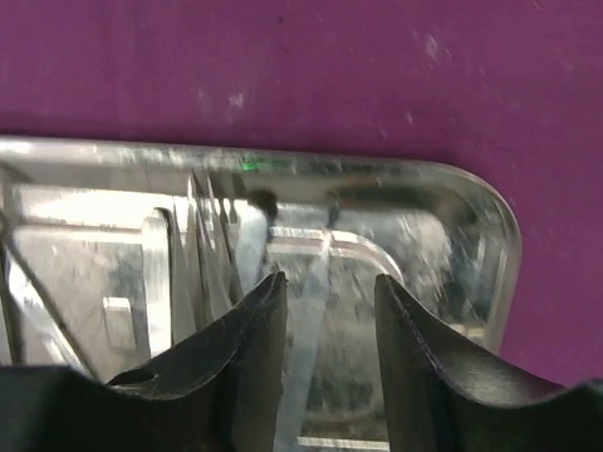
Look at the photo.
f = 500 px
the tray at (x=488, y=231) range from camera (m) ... 0.175
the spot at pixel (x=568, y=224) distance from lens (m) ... 0.173
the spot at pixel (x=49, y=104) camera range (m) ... 0.176
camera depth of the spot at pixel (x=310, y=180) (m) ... 0.174
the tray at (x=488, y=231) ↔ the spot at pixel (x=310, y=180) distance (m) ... 0.067
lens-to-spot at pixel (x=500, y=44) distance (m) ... 0.151
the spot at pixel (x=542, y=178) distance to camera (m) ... 0.167
